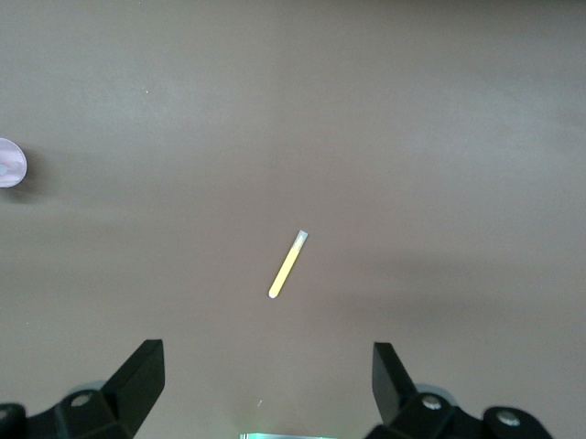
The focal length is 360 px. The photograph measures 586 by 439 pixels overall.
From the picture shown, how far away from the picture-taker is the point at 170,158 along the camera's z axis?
0.604m

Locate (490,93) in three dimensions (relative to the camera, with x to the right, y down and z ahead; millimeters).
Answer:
(332, -217, 598)

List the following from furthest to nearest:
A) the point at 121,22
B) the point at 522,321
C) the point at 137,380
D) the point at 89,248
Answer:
the point at 522,321 > the point at 89,248 > the point at 121,22 > the point at 137,380

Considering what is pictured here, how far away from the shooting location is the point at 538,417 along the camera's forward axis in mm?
696

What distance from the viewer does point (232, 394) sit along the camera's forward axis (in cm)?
67.5

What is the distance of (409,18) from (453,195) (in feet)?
1.001

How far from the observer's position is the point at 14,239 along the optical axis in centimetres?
61.9

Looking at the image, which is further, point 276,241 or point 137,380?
point 276,241

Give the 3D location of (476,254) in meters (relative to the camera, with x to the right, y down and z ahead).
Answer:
(0.330, 0.062, 0.642)

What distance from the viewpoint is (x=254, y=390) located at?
674mm

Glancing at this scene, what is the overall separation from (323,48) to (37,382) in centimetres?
79.9

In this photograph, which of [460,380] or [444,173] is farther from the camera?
[460,380]

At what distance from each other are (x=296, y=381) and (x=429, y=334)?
0.882 feet

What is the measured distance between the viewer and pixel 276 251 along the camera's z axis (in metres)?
0.633

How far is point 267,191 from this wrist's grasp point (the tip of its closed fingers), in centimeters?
46.7

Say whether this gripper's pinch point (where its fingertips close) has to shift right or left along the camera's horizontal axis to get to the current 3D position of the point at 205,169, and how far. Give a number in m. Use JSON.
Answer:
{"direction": "left", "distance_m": 0.143}

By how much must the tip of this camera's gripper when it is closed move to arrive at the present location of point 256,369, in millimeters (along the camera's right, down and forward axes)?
(-62, 222, 504)

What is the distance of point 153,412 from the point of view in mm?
676

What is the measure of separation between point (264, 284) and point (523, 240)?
47.8cm

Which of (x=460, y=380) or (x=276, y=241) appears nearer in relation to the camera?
(x=276, y=241)

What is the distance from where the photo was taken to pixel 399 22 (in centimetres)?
57.7

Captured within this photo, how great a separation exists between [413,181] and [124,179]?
50.0 cm

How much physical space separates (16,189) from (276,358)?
0.548 m

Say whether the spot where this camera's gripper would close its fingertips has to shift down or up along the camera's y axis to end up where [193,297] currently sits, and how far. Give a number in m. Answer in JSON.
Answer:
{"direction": "down", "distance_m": 0.080}

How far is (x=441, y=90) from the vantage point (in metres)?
0.595

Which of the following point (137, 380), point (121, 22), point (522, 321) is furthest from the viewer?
point (522, 321)

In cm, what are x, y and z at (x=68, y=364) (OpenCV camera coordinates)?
(-42.6, 27.0, 65.8)
